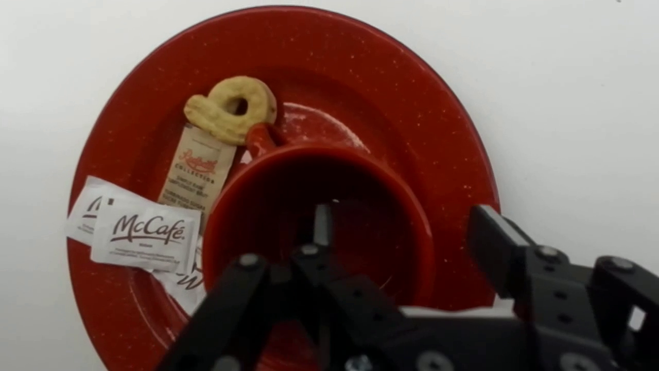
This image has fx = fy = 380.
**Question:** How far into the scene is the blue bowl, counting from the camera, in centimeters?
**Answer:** Not visible

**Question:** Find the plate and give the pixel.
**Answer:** (x=448, y=154)

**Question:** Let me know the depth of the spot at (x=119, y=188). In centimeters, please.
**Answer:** Roughly 24.2 centimetres

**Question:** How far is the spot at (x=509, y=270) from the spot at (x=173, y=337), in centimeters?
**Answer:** Roughly 20.2 centimetres

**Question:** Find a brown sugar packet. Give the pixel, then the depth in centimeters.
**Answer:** (x=195, y=165), 24.2 centimetres

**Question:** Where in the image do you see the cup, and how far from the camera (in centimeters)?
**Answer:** (x=370, y=232), 21.8 centimetres

